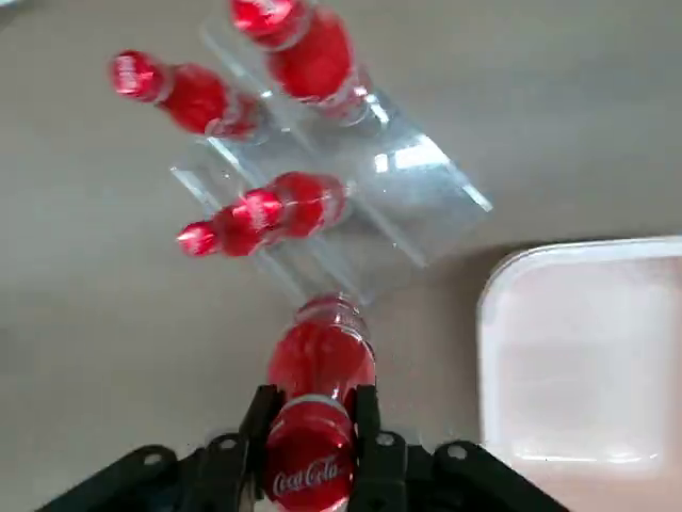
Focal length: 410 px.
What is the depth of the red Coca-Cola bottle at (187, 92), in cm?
30.4
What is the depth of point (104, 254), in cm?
59.6
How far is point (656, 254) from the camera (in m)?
0.322
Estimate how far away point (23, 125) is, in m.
0.586
